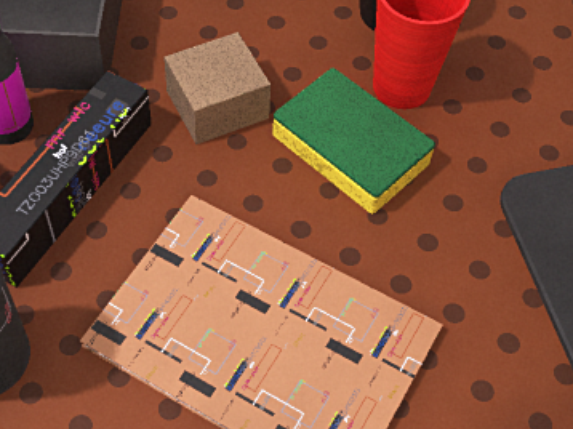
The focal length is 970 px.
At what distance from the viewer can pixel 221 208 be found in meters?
0.766

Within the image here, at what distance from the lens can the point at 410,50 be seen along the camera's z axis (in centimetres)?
75.9

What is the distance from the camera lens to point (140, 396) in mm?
678

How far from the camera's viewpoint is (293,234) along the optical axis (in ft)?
2.484

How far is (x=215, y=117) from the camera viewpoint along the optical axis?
0.781 metres

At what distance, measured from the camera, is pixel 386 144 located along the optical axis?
773 millimetres

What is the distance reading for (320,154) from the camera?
76.8 centimetres

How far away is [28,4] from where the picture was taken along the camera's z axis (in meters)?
0.873
